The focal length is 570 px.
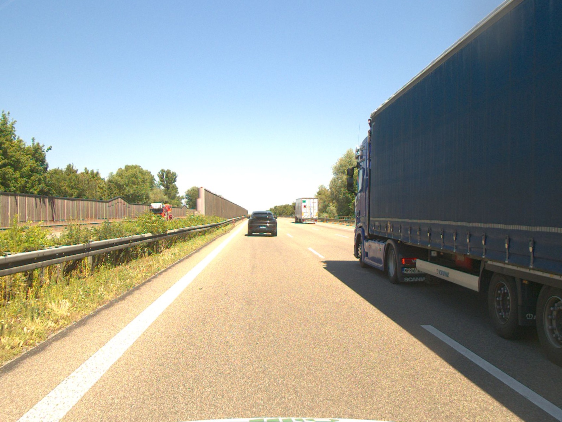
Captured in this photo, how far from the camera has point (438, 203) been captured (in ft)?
32.1

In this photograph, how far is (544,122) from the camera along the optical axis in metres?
6.27

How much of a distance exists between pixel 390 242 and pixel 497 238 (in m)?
6.17

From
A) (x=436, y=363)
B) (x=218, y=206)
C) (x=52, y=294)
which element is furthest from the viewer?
(x=218, y=206)

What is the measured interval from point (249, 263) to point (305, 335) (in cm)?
1009

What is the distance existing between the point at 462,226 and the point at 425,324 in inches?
62.9

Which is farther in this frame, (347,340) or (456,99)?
(456,99)

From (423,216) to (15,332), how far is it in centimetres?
715

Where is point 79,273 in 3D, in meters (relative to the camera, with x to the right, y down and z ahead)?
(-4.78, 1.41, 13.36)

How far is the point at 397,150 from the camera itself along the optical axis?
1249 centimetres

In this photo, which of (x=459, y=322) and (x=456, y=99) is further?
(x=456, y=99)

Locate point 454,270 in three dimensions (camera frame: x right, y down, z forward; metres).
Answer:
(2.80, 0.91, 9.24)

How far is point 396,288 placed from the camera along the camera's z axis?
11883 mm

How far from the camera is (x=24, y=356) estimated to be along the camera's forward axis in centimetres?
583

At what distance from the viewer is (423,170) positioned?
35.0 feet

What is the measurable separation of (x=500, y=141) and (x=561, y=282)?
211 cm

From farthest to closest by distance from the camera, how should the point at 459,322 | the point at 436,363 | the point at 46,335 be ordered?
1. the point at 459,322
2. the point at 46,335
3. the point at 436,363

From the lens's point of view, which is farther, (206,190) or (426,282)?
(206,190)

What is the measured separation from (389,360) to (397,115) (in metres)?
7.54

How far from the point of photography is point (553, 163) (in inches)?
239

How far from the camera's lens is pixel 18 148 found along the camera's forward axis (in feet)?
187

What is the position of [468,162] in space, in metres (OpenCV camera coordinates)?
(2.76, -0.68, 8.45)

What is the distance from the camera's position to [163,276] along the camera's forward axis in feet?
43.9
